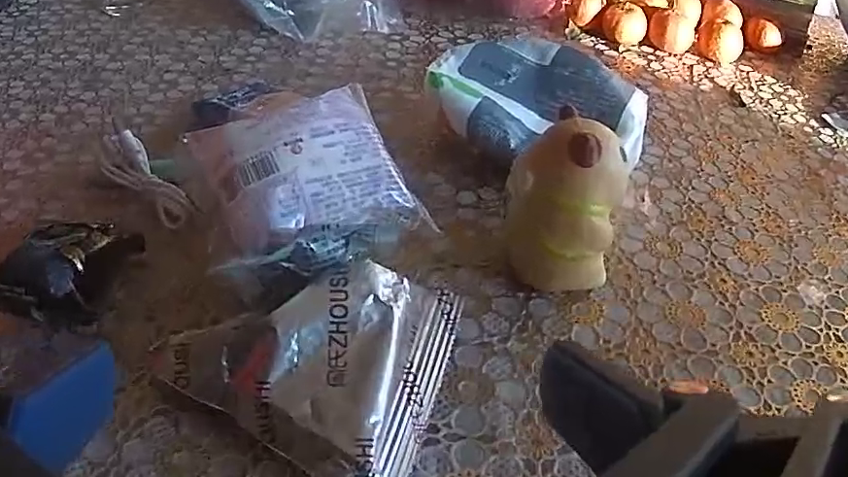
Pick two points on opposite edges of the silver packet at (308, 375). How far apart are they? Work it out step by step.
Actual size ≈ 7.2 cm
Edge pixels: (266, 446), (377, 263)
Size in the image = √((377 - 266)² + (446 - 263)²) = 214 px
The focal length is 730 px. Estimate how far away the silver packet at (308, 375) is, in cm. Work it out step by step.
Distance = focal length · actual size / size in the image = 730 · 7.2 / 214 = 24.6 cm
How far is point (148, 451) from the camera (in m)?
0.237
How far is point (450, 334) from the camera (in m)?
0.260
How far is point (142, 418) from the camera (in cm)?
24.9
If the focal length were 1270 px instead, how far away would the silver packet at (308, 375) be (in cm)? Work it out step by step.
Distance = focal length · actual size / size in the image = 1270 · 7.2 / 214 = 42.7 cm
